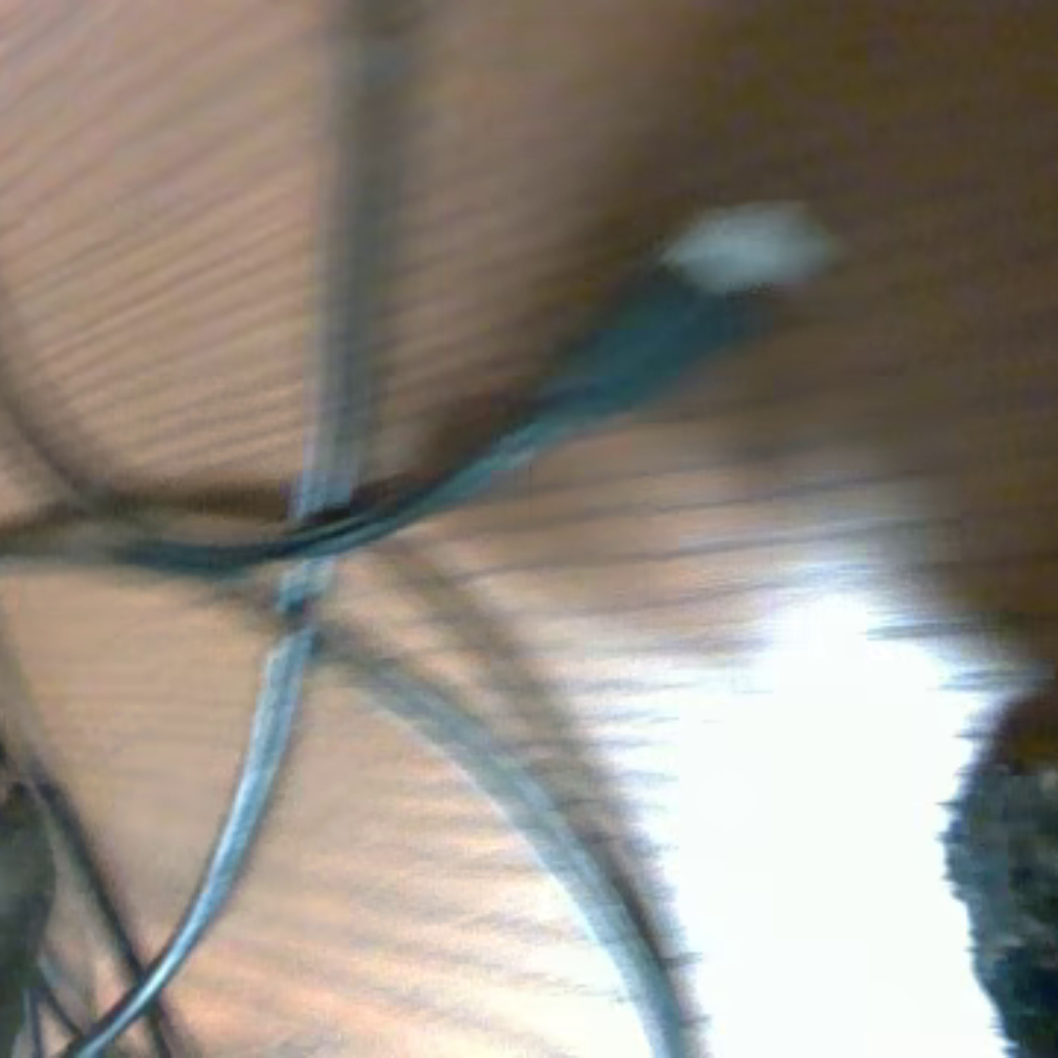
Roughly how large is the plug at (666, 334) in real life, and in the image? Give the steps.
True size ≈ 3.1 cm
Opposite edges: (577, 424), (795, 206)
Size in pixels = √((795 - 577)² + (424 - 206)²) = 308 px
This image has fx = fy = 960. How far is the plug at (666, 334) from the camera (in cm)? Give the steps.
Distance from the camera = focal length × true size / size in pixels = 960 × 3.1 / 308 = 9.7 cm
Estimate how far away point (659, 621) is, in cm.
10.6
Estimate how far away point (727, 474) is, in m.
0.10
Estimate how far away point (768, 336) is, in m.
0.09
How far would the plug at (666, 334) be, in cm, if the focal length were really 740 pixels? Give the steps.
Distance from the camera = focal length × true size / size in pixels = 740 × 3.1 / 308 = 7.4 cm
